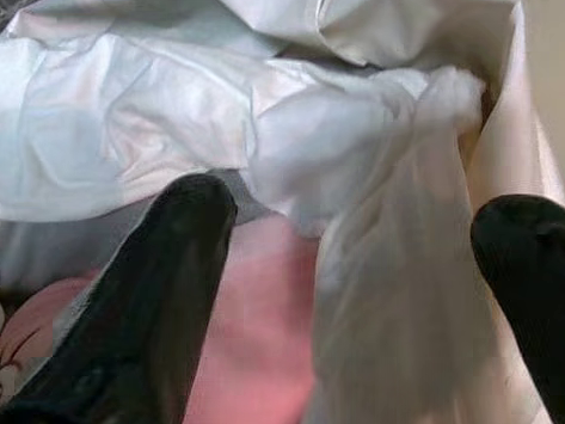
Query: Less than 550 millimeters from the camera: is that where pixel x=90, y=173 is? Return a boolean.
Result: true
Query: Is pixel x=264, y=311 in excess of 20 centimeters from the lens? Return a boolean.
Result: true
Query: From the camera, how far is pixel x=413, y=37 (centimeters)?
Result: 21.6 centimeters
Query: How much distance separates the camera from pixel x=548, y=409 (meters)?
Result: 0.076 meters
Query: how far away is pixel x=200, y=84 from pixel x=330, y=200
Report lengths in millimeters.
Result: 94 millimeters
